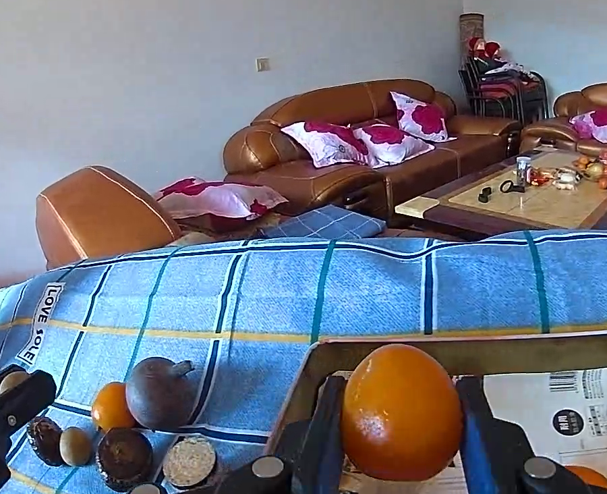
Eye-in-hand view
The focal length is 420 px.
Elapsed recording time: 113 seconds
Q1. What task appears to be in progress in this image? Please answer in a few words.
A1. Sorting or moving produce

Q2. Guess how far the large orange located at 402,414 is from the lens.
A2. about 0.09 m

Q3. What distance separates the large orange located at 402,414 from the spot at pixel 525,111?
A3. about 3.80 m

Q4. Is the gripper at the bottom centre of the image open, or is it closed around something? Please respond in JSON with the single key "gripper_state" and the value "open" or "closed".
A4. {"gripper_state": "closed"}

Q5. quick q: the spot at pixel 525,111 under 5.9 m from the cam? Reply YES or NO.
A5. YES

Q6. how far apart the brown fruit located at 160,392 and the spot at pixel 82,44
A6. about 2.31 m

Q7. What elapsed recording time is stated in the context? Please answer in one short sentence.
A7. The stated elapsed recording time is 113 seconds.

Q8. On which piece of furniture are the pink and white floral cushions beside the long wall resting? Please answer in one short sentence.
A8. The floral cushions are resting on a brown sofa.

